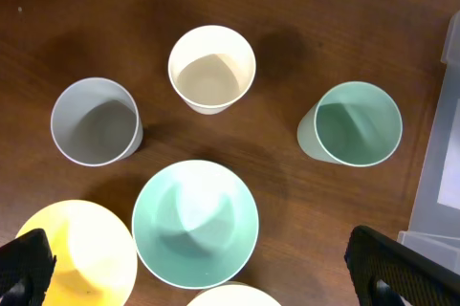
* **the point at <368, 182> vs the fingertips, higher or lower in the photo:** higher
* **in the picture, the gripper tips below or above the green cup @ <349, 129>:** below
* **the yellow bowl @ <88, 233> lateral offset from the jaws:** 12 cm left
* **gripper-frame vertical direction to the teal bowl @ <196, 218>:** down
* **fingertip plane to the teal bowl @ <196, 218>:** 19 cm
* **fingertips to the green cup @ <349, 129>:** 30 cm
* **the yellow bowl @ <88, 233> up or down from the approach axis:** down
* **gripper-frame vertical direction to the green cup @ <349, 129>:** down
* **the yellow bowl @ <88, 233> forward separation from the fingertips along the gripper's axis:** 18 cm
